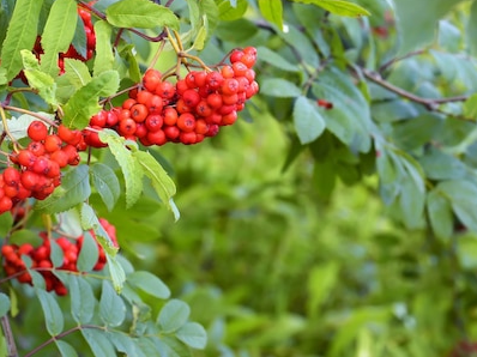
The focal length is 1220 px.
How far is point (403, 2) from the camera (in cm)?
48.9
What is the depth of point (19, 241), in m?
0.803
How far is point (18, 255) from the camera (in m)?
0.797
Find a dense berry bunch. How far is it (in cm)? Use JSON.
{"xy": [182, 104], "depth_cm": 65.3}
